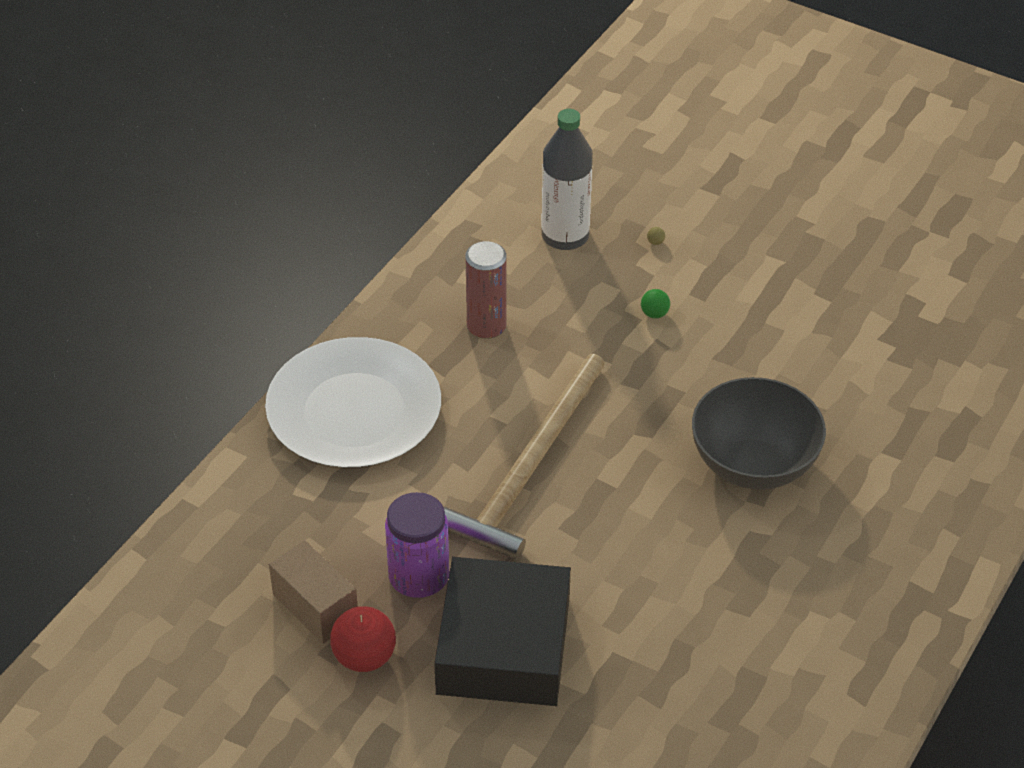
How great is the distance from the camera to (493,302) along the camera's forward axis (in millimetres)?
2606

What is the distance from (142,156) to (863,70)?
4.876 feet

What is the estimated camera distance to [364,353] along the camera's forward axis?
103.17 inches

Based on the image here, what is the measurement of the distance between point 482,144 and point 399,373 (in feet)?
4.469

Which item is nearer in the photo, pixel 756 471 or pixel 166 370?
pixel 756 471

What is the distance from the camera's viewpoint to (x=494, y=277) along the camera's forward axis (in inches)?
101.34

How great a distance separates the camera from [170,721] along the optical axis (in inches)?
88.63

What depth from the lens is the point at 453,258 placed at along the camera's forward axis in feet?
9.066

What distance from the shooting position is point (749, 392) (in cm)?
253.3

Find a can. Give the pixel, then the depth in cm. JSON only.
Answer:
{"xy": [486, 289], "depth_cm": 258.6}

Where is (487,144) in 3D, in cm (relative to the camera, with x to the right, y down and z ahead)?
(-4.7, -46.4, 388.5)

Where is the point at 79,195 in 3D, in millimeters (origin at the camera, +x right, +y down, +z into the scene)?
(-816, -355, 3781)

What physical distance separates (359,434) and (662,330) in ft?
1.433

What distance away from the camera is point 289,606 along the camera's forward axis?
2346 mm

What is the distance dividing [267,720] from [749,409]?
73.1 cm

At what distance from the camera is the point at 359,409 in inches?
101.06

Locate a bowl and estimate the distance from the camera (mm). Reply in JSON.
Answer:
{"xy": [758, 432], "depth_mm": 2539}

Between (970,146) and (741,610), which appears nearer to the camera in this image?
(741,610)

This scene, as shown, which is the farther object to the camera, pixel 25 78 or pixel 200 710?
pixel 25 78
